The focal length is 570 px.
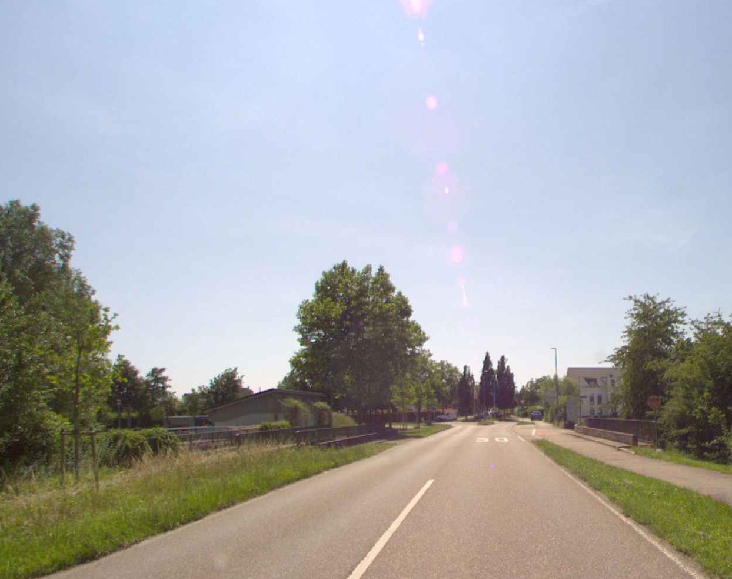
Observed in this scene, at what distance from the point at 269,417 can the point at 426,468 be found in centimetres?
3546

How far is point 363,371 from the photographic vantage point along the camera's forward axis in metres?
39.7

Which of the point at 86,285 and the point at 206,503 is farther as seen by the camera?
the point at 86,285

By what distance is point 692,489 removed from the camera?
9.03m

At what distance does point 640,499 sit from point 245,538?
18.4 ft

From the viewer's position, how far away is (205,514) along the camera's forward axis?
361 inches

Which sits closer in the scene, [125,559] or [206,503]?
[125,559]

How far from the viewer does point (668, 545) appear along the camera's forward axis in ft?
17.4

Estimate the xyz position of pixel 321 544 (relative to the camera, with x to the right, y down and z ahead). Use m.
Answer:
(-0.51, 2.84, 6.31)

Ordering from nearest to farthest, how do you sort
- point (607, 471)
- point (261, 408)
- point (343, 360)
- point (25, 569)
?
1. point (25, 569)
2. point (607, 471)
3. point (343, 360)
4. point (261, 408)

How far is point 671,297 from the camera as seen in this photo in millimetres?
33093

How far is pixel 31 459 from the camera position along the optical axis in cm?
2474

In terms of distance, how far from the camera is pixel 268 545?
6494 millimetres

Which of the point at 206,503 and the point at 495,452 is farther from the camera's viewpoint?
the point at 495,452

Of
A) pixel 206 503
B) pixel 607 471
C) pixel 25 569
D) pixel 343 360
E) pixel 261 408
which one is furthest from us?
pixel 261 408

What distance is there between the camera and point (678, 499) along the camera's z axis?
7774 mm

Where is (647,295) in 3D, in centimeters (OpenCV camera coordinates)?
(1721, 10, 3303)

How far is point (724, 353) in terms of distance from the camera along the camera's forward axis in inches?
704

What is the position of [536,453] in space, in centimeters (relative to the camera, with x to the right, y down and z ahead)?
(587, 547, 1845)

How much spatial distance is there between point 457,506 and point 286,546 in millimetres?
3036

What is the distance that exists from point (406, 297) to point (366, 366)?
6586mm

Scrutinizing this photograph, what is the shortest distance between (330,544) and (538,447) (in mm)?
17351

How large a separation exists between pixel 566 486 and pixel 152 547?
6991mm
